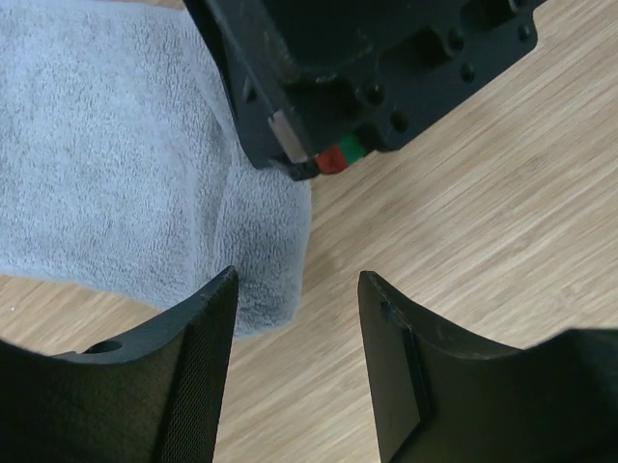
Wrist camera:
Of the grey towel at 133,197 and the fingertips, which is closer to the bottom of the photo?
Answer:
The fingertips are nearer the bottom of the photo than the grey towel at 133,197.
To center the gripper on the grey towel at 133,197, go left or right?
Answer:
I'd say left.
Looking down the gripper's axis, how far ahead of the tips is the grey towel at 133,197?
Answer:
The grey towel at 133,197 is 46 millimeters ahead.
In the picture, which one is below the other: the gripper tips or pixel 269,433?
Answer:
Pixel 269,433 appears below the gripper tips in the picture.
